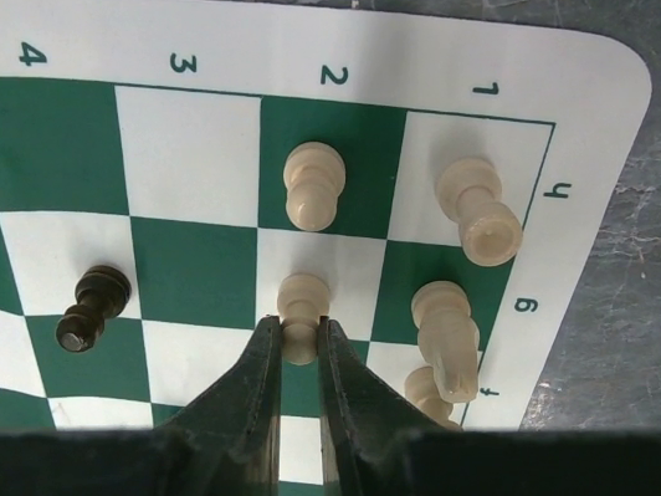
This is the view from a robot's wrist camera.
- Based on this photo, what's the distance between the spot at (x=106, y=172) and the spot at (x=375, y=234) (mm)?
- 77mm
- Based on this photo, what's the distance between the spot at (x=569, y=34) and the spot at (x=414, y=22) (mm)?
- 36mm
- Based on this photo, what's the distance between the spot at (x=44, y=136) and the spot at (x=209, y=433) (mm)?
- 106mm
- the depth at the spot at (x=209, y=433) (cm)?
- 7.3cm
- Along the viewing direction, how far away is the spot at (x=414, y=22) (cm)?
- 12.7cm
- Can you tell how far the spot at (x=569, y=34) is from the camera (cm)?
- 12.8cm
